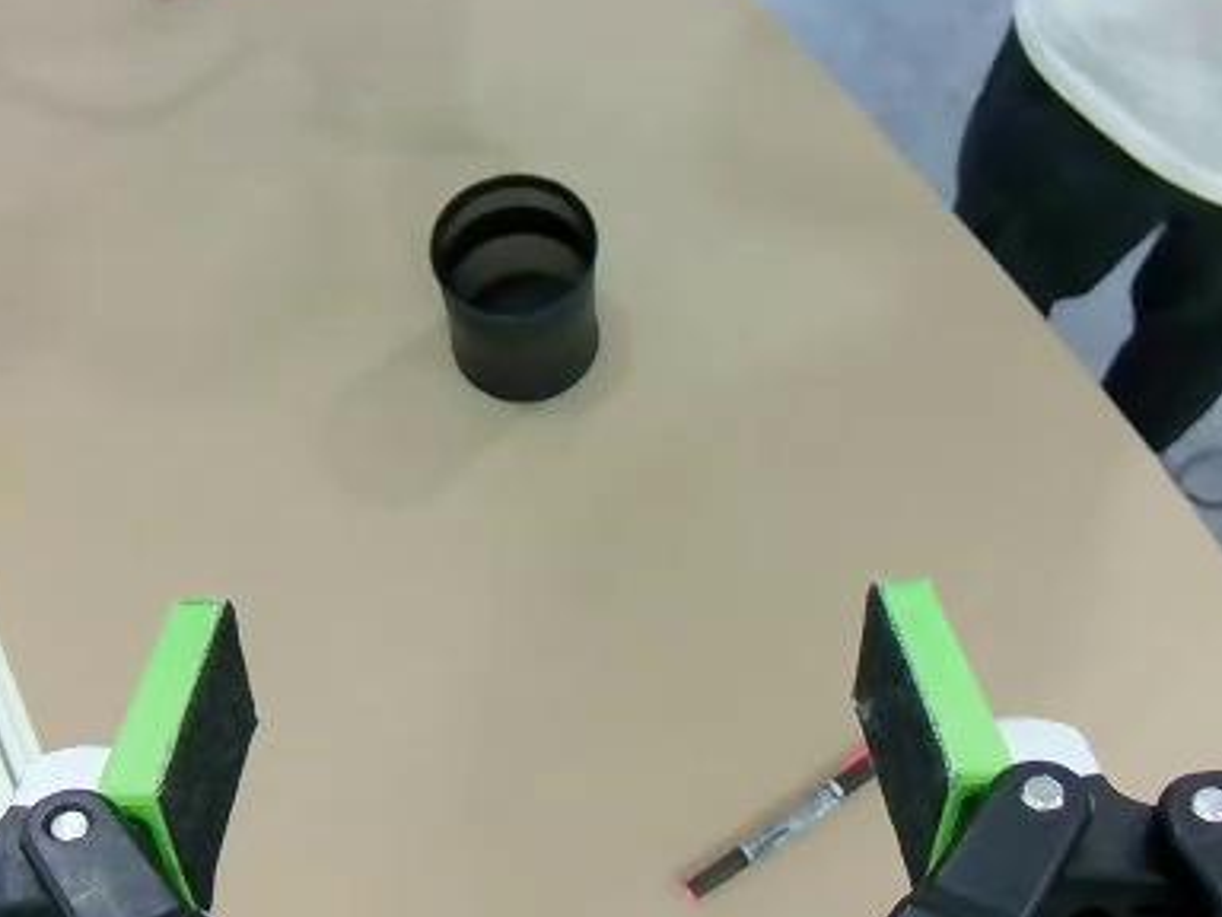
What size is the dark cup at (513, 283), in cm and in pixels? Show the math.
Real span ≈ 11.8 cm
Edges: (513, 176), (513, 399)
Span in the image = 399 - 176 = 223 px
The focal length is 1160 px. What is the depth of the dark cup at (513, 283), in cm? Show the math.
Distance from the camera = focal length × real span / span in the image = 1160 × 11.8 / 223 = 61.4 cm
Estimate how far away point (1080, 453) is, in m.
0.58
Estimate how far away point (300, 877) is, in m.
0.51
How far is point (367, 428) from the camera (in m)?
0.62
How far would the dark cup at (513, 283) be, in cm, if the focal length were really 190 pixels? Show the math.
Distance from the camera = focal length × real span / span in the image = 190 × 11.8 / 223 = 10.1 cm
